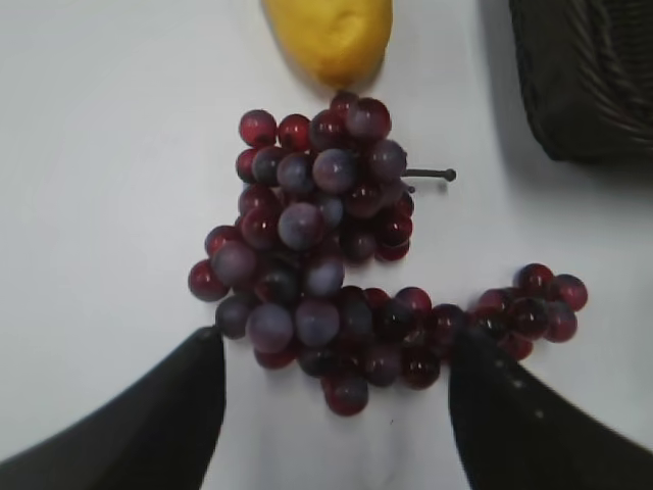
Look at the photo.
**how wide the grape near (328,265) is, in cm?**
1.5 cm

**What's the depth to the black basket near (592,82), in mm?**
185 mm

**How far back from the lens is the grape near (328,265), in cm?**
19.0 cm

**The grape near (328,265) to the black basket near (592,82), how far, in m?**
0.118 m

